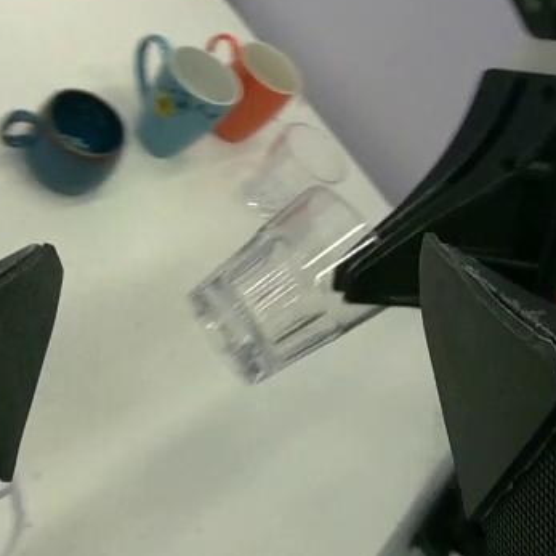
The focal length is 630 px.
Q: Should a centred tool travel towards or away from the left side of the frame to grab the dark blue cup @ (80, 117)?
A: towards
Q: Suppose a hand passes sideways just in front of the lens, blocking the dark blue cup @ (80, 117) earlier than the orange cup @ (268, 76). From which side, right or left, did it enter?
A: left
